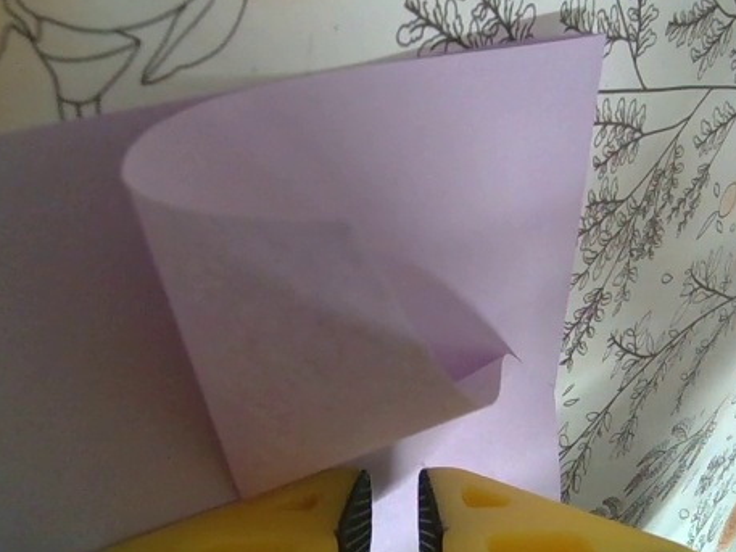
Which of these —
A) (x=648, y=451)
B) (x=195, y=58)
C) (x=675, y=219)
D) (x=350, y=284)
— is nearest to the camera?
(x=195, y=58)

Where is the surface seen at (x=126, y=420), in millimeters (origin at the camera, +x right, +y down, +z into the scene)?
(-25, 15, 65)

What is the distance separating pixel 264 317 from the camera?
0.232ft

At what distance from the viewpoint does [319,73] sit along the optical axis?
0.07 meters

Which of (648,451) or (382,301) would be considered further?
(648,451)

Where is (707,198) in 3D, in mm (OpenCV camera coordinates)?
(77, -18, 141)

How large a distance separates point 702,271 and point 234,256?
13.2 cm

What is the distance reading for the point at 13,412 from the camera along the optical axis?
57 mm

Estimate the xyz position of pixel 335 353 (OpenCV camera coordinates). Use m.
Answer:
(-0.004, 0.010, 0.079)

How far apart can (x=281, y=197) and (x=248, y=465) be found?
0.03 metres

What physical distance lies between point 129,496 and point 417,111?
5.4 centimetres

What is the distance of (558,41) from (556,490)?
0.309 feet

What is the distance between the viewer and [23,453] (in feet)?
0.19

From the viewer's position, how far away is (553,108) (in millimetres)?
89

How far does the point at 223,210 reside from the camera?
0.06 meters

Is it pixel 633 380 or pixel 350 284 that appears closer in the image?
pixel 350 284

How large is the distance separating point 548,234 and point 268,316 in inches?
2.00

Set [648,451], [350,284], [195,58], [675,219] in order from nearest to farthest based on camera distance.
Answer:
[195,58] < [350,284] < [675,219] < [648,451]

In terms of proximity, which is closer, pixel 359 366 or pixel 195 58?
pixel 195 58

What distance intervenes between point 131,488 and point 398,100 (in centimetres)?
5.2

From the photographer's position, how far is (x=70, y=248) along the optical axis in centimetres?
5.5

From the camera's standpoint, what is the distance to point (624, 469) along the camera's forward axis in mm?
166

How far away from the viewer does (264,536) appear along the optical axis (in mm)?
71
